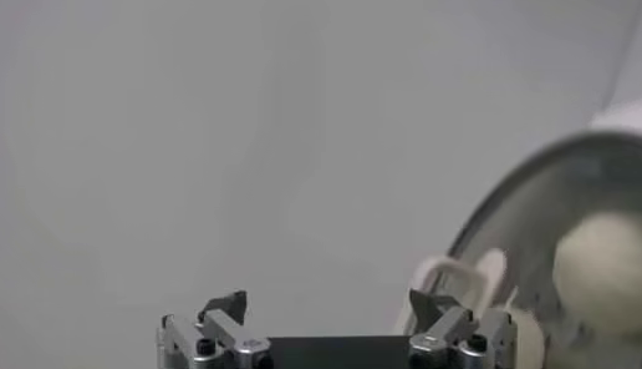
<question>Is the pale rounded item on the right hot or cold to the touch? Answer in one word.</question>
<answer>Unknown</answer>
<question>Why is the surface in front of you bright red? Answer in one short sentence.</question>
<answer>The surface isn't bright red; it is plain grey.</answer>
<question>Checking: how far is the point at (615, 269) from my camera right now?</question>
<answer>0.243 m</answer>
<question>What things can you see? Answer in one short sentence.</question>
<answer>I can see my gripper, a plain grey surface, a dark-rimmed round container with a pale rounded item in it, and a pale handle-like object.</answer>
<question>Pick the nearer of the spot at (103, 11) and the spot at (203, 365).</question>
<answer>The spot at (203, 365)</answer>
